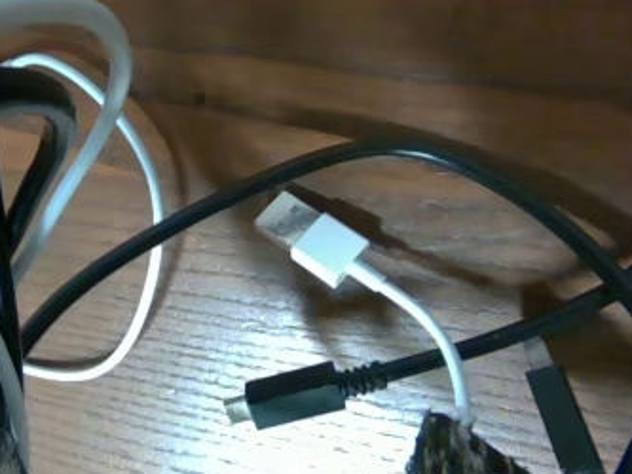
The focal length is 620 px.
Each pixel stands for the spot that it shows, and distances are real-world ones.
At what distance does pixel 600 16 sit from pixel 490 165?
0.118ft

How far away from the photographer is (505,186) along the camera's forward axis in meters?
0.145

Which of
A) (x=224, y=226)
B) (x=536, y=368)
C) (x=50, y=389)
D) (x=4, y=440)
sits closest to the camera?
(x=4, y=440)

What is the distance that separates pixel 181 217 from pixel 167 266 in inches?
0.83

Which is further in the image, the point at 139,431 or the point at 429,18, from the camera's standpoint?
the point at 139,431

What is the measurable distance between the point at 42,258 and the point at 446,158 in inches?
4.81

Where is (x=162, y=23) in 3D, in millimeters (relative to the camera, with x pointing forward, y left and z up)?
(163, 41, 58)

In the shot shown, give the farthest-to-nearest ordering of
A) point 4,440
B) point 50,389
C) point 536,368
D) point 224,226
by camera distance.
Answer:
point 50,389, point 224,226, point 536,368, point 4,440

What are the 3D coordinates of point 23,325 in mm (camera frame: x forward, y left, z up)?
(174, 89, -27)

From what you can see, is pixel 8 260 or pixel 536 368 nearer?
pixel 8 260

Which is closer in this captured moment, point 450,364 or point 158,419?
point 450,364

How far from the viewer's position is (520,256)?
15.2 centimetres

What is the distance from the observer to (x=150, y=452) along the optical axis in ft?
0.604

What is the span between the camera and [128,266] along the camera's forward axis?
0.176 meters

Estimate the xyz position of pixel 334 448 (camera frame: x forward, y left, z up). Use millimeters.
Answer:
(169, -5, -58)

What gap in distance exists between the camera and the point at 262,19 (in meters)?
0.157

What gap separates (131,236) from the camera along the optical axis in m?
0.175

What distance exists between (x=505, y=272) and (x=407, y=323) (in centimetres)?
2.6

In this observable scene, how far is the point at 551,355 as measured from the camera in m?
0.153

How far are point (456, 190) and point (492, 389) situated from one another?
1.93 inches

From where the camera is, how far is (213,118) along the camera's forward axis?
163 mm

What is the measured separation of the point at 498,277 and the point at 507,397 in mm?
29

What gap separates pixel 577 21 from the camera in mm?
142
